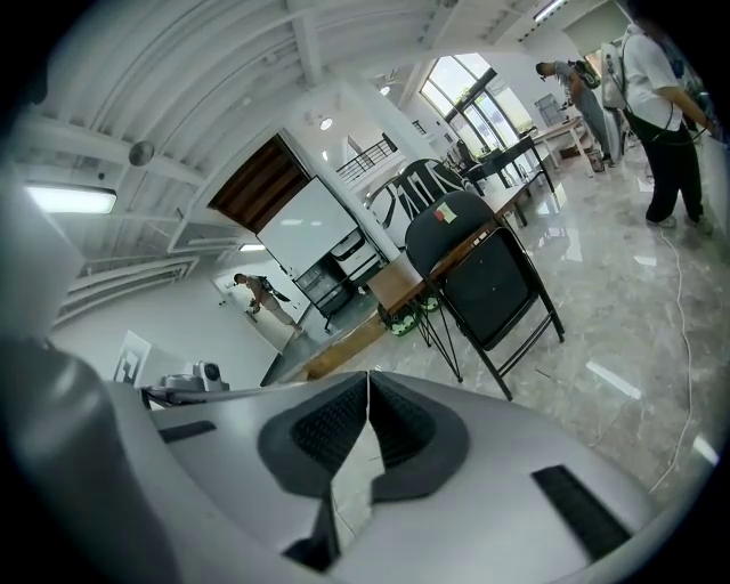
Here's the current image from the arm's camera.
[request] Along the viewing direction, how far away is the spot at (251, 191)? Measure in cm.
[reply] approximately 211.5 cm
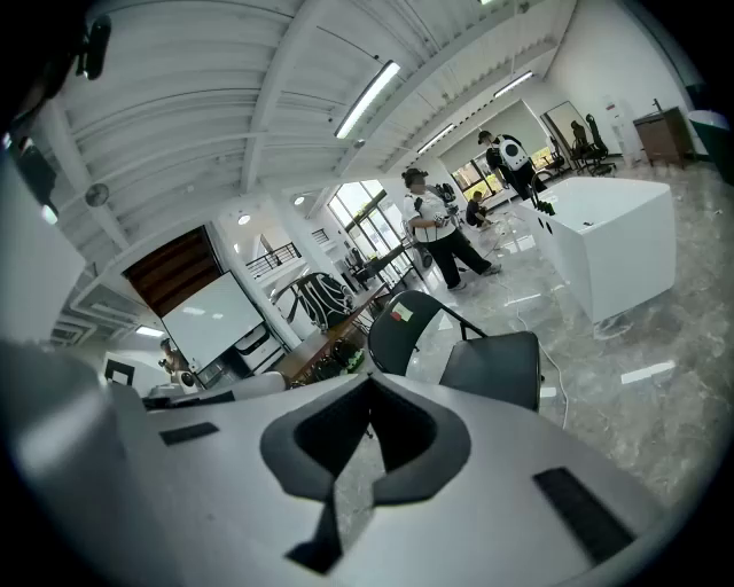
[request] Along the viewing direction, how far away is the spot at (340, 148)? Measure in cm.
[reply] approximately 265.5 cm
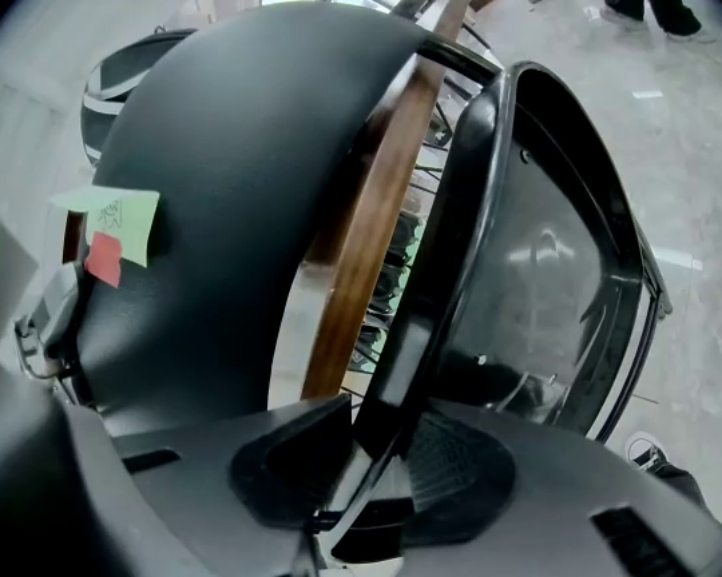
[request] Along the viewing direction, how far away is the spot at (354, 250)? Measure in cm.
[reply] approximately 13.4 cm
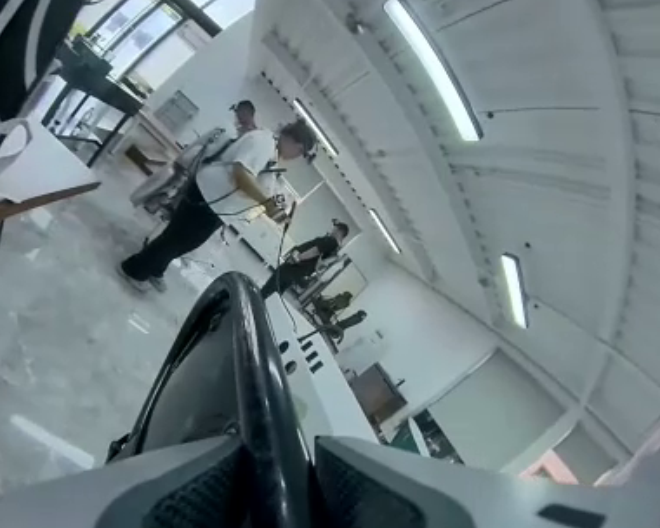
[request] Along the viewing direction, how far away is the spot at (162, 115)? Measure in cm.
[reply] approximately 447.1 cm
